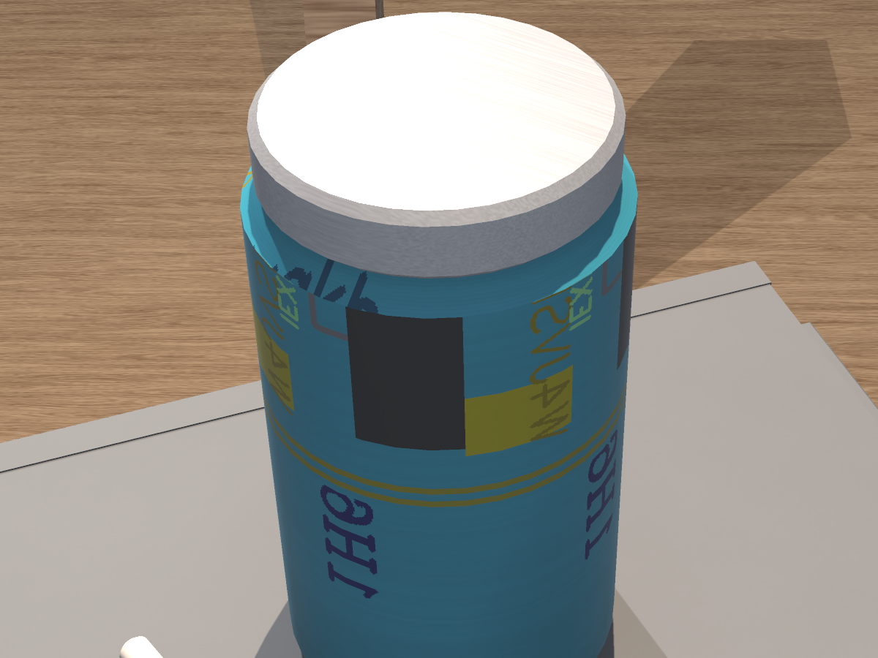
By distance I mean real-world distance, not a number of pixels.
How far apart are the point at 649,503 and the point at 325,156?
0.17 m

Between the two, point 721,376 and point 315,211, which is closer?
point 315,211

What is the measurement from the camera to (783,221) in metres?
2.70

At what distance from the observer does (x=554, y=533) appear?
0.36m

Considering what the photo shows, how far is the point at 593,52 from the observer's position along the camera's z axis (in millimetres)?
3088

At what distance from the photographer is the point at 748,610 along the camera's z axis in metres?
0.42

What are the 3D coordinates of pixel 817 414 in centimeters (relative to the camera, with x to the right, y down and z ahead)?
(10.1, 2.3, 47.1)

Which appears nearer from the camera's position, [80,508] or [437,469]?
[437,469]

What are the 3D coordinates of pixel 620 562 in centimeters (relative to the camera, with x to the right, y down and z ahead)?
(4.5, 5.7, 43.3)

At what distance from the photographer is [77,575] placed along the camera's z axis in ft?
1.43

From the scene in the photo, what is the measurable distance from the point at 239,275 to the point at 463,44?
7.588 feet

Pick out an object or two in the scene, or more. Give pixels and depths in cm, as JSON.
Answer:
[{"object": "jar", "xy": [443, 335], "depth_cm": 31.5}]

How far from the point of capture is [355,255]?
31.1 cm

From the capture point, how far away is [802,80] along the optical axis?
3.00m

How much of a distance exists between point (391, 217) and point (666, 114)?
2.68m

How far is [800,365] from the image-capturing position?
0.49 m

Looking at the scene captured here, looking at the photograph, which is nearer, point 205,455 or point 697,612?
point 697,612

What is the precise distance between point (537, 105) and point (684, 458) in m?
0.16
